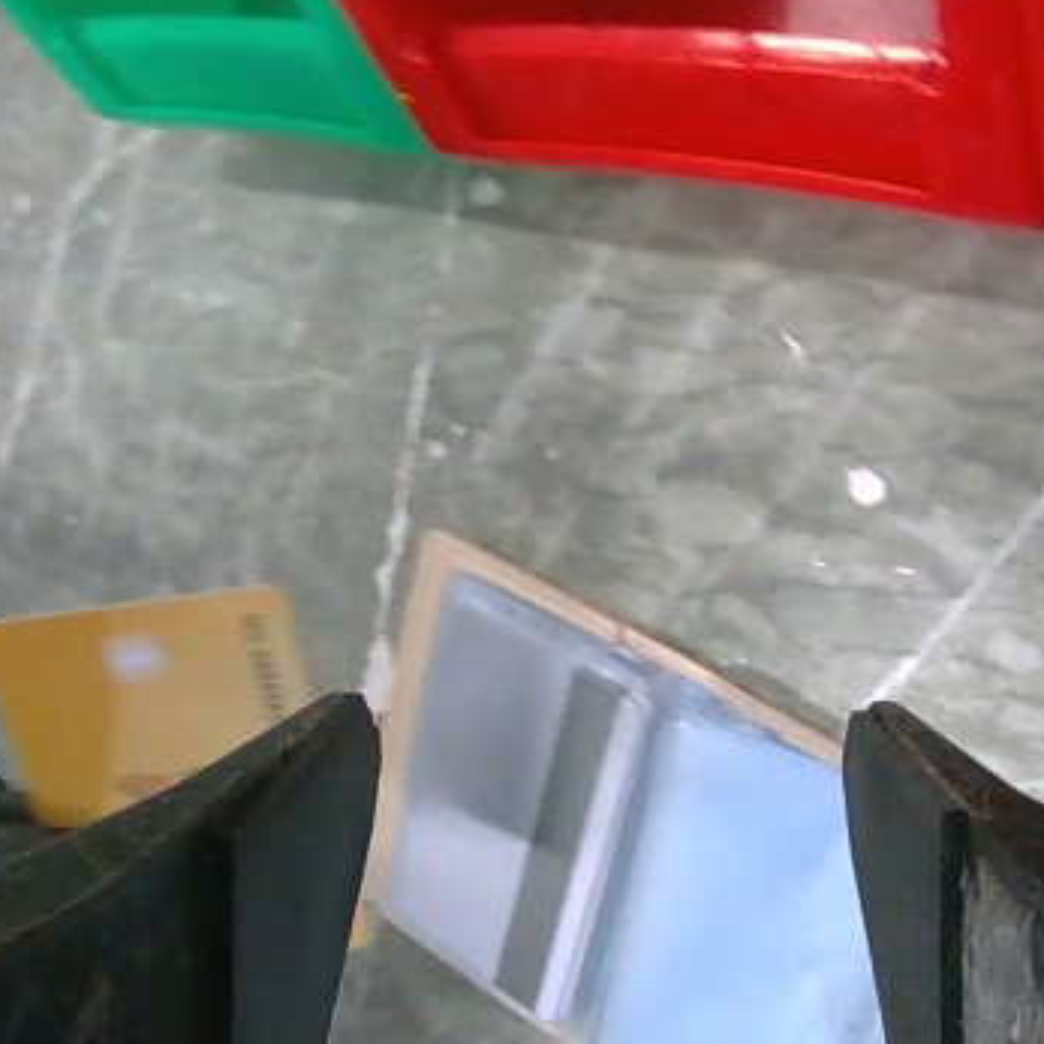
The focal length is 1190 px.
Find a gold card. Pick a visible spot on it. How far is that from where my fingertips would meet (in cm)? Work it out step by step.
Where the fingertips would meet: pixel (629, 712), depth ≈ 14.9 cm
Gold card: pixel (121, 699), depth ≈ 21.0 cm
Ahead = object depth - fingertip depth = 21.0 - 14.9 = 6.1 cm
Right of the fingertips ≈ -9.2 cm
Down from the fingertips ≈ 0.5 cm
Total distance = √(ahead² + right² + down²) = √(6.1² + (-9.2)² + 0.5²) = 11.0 cm
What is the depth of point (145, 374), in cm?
35.0
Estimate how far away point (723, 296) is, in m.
0.23
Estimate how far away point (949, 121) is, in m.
0.15
